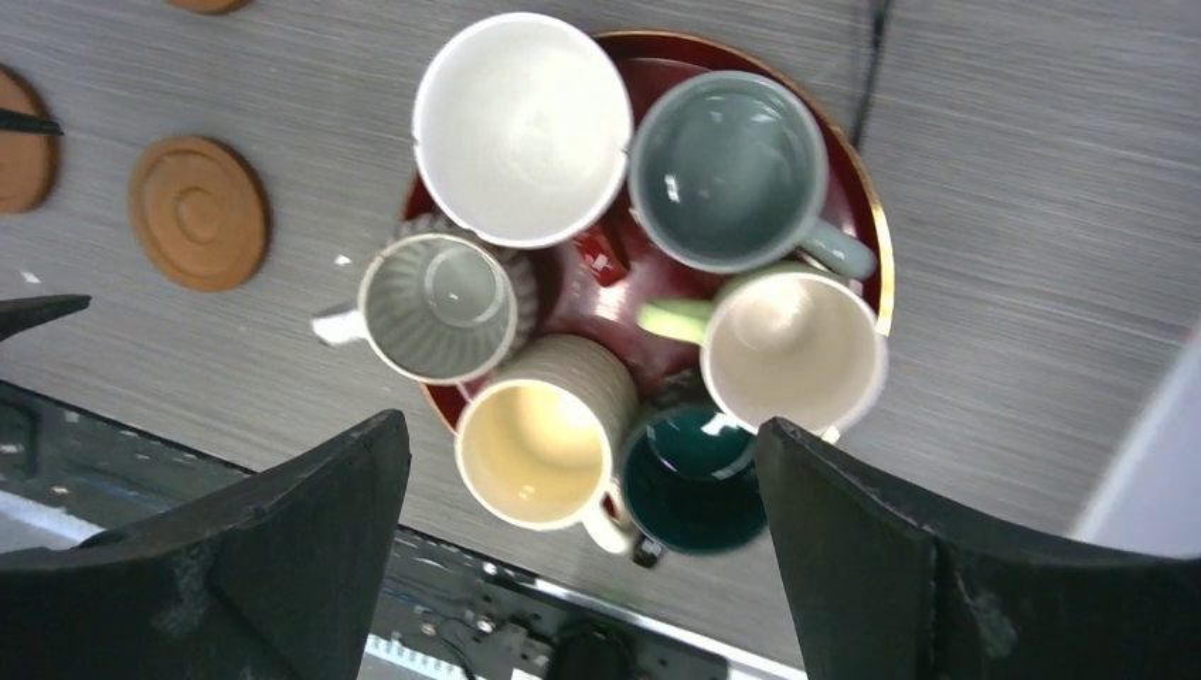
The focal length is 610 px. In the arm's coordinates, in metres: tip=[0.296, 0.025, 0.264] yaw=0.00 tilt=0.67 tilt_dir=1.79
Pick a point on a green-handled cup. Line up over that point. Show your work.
Green-handled cup: at (793, 350)
Spot straight below the gripper: (643, 310)
Gap right in the picture ~ 0.082 m
Gap up in the picture ~ -0.028 m
Picture right, in the arm's axes = (cos(yaw), sin(yaw)) = (cos(0.00), sin(0.00)) = (1.000, 0.000)
Picture up, in the arm's axes = (-sin(yaw), cos(yaw)) = (0.000, 1.000)
Move = gap right * picture right + gap up * picture up = 0.082 * (1.000, 0.000) + (-0.028) * (0.000, 1.000) = (0.082, -0.028) m
Goal = tip + move = (0.296, 0.025) + (0.082, -0.028) = (0.378, -0.003) m
Distance to move = sqrt(0.082**2 + (-0.028)**2) = 0.087 m
Lined up before the move (within 0.02 m)? 0.087 >= 0.02, so no
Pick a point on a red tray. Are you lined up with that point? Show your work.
Red tray: at (660, 57)
Spot straight below the gripper: (643, 310)
Gap right in the picture ~ 0.002 m
Gap up in the picture ~ 0.136 m
Picture right, in the arm's axes = (cos(yaw), sin(yaw)) = (cos(0.00), sin(0.00)) = (1.000, 0.000)
Picture up, in the arm's axes = (-sin(yaw), cos(yaw)) = (0.000, 1.000)
Move = gap right * picture right + gap up * picture up = 0.002 * (1.000, 0.000) + 0.136 * (0.000, 1.000) = (0.002, 0.136) m
Goal = tip + move = (0.296, 0.025) + (0.002, 0.136) = (0.298, 0.161) m
Distance to move = sqrt(0.002**2 + 0.136**2) = 0.136 m
Lined up (within 0.02 m)? 0.136 >= 0.02, so no
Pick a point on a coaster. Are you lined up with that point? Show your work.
Coaster: at (197, 201)
Spot straight below the gripper: (643, 310)
Gap right in the picture ~ -0.327 m
Gap up in the picture ~ 0.058 m
Picture right, in the arm's axes = (cos(yaw), sin(yaw)) = (cos(0.00), sin(0.00)) = (1.000, 0.000)
Picture up, in the arm's axes = (-sin(yaw), cos(yaw)) = (0.000, 1.000)
Move = gap right * picture right + gap up * picture up = -0.327 * (1.000, 0.000) + 0.058 * (0.000, 1.000) = (-0.327, 0.058) m
Goal = tip + move = (0.296, 0.025) + (-0.327, 0.058) = (-0.031, 0.083) m
Distance to move = sqrt((-0.327)**2 + 0.058**2) = 0.332 m
Lined up (within 0.02 m)? 0.332 >= 0.02, so no
